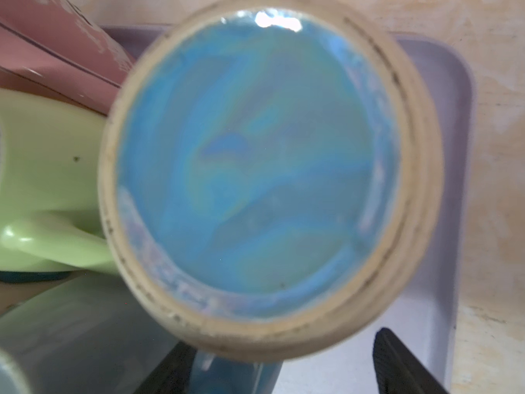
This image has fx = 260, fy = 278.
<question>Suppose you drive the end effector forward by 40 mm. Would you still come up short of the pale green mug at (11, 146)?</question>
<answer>no</answer>
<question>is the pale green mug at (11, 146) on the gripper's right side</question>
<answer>no</answer>
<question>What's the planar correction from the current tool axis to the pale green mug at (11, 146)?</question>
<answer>left 92 mm; up 64 mm</answer>
